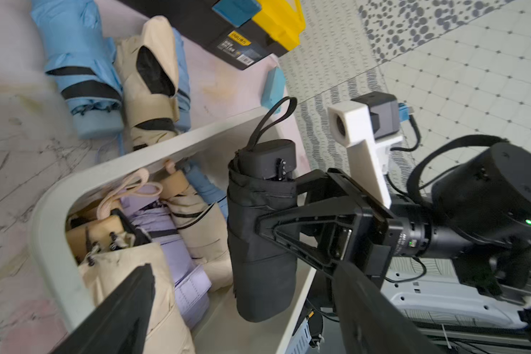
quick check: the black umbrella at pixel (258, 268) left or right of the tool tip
With respect to the fingers, the black umbrella at pixel (258, 268) is located on the right.
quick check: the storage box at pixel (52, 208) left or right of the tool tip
With respect to the fingers, the storage box at pixel (52, 208) is located on the left.
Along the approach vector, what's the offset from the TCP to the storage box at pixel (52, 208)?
Along the tool axis, the storage box at pixel (52, 208) sits beyond the tool tip by 1.5 inches.
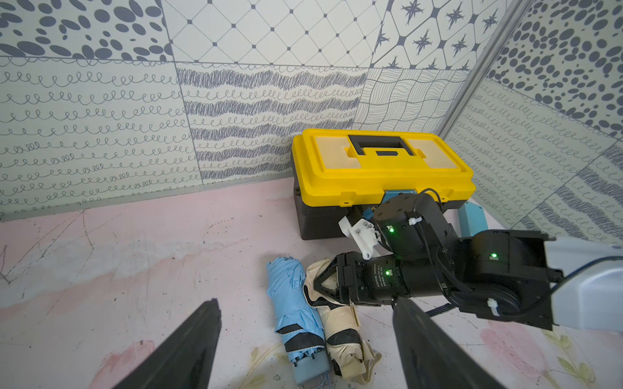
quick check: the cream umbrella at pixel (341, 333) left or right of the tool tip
With respect to the fingers, the cream umbrella at pixel (341, 333) is located on the right.
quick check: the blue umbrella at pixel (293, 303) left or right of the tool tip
With respect to the fingers, the blue umbrella at pixel (293, 303) is located on the left.
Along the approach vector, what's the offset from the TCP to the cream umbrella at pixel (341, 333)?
Along the tool axis, the cream umbrella at pixel (341, 333) sits beyond the tool tip by 5.3 inches.
